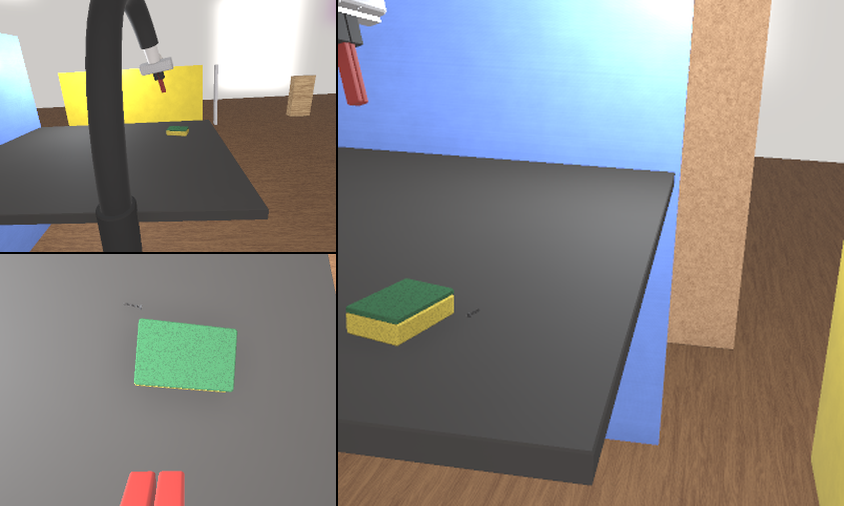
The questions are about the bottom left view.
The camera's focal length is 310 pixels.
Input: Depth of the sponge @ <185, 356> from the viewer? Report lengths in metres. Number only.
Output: 0.292
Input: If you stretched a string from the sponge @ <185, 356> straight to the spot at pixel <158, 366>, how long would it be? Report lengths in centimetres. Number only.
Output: 2.7
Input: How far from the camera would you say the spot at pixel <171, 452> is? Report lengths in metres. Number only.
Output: 0.314
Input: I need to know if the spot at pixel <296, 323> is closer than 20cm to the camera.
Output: no
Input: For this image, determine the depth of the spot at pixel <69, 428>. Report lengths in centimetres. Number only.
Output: 30.7
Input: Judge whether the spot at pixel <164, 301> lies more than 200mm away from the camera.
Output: yes
